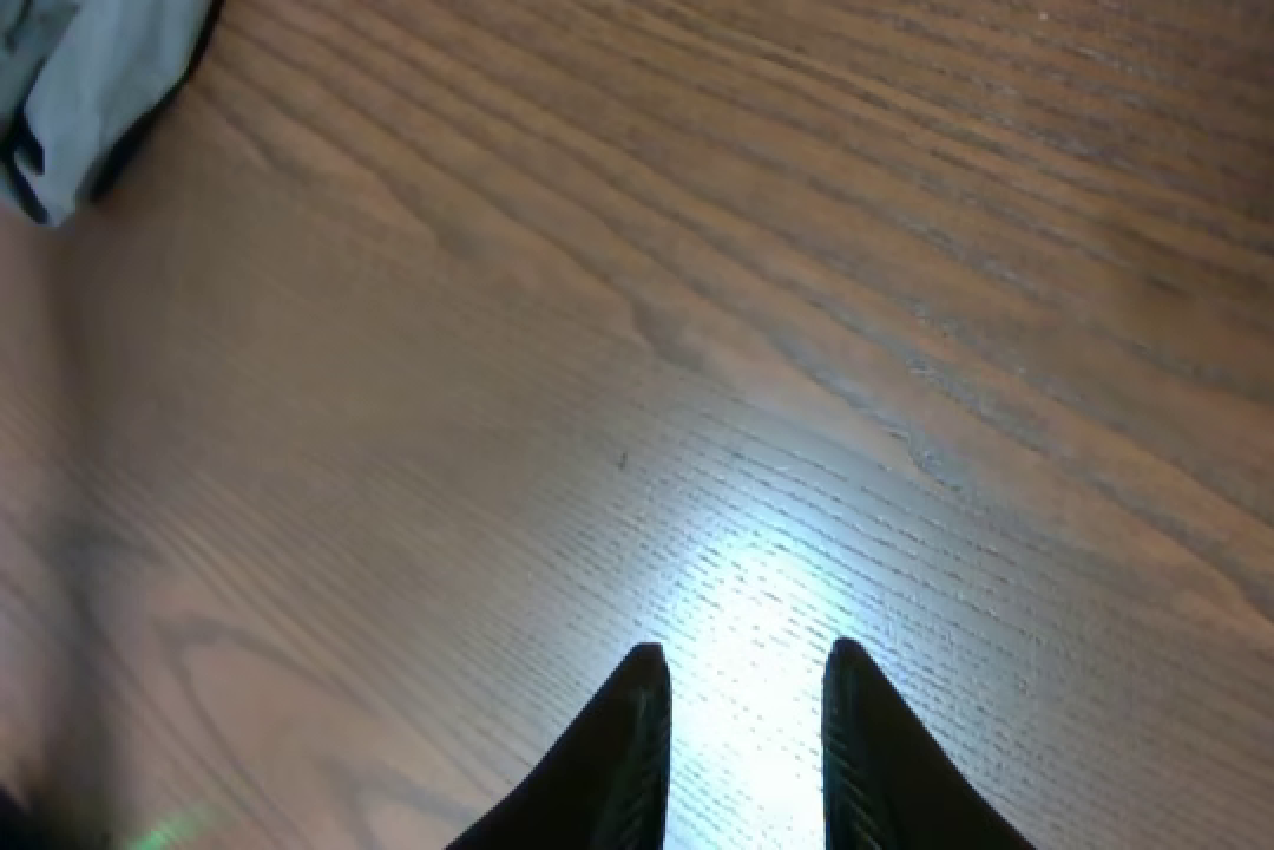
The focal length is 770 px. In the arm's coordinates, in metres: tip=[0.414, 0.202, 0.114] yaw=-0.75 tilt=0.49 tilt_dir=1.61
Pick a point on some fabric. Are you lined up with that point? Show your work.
Fabric: at (97, 55)
Going straight down, the gripper lands at: (911, 511)
Offset right in the image: about -0.290 m
Offset up in the image: about 0.150 m
Image right, in the arm's axes = (cos(yaw), sin(yaw)) = (cos(-0.75), sin(-0.75)) = (0.732, -0.682)
Image up, in the arm's axes = (-sin(yaw), cos(yaw)) = (0.682, 0.732)
Move = offset right * image right + offset up * image up = -0.290 * (0.732, -0.682) + 0.150 * (0.682, 0.732) = (-0.110, 0.308) m
Target = tip + move = (0.414, 0.202) + (-0.110, 0.308) = (0.304, 0.510) m
Length of the move = sqrt((-0.110)^2 + 0.308^2) = 0.327 m
Lined up (within 0.02 m)? 0.327 >= 0.02, so no
